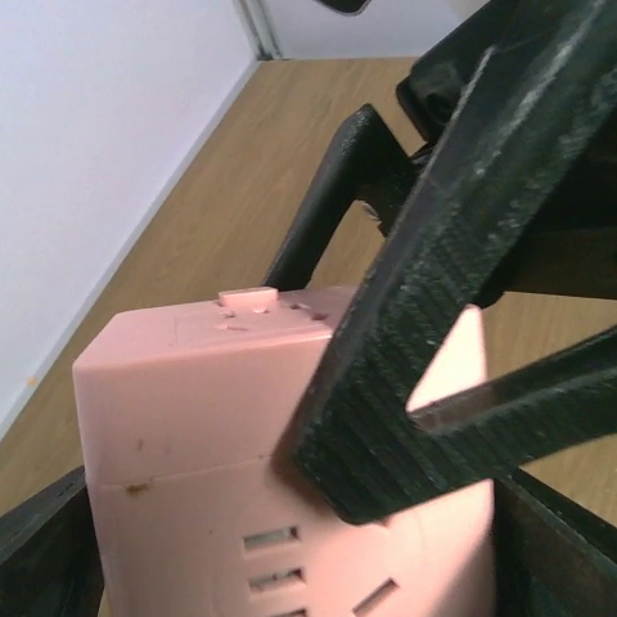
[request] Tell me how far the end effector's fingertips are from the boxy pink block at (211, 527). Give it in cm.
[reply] 3.0
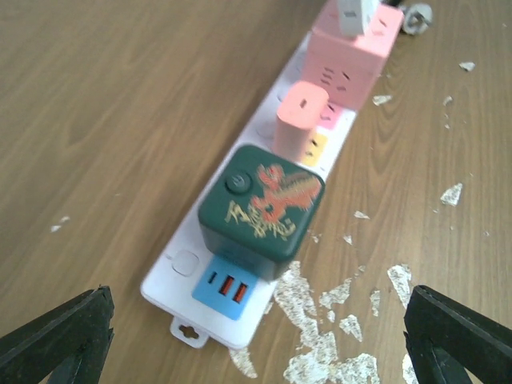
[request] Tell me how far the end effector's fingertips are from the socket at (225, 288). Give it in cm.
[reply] 10.7
